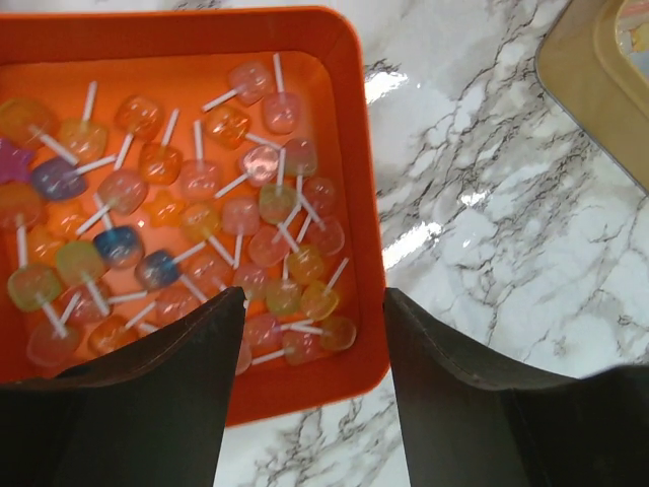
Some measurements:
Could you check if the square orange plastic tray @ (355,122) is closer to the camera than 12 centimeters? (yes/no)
No

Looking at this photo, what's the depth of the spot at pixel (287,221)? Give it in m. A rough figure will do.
0.23 meters

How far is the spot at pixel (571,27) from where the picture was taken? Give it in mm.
241 millimeters

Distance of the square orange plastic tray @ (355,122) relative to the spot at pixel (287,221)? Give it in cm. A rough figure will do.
7 centimeters

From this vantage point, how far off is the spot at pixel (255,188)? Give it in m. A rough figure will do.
0.23 meters

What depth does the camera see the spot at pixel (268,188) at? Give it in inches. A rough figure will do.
9 inches

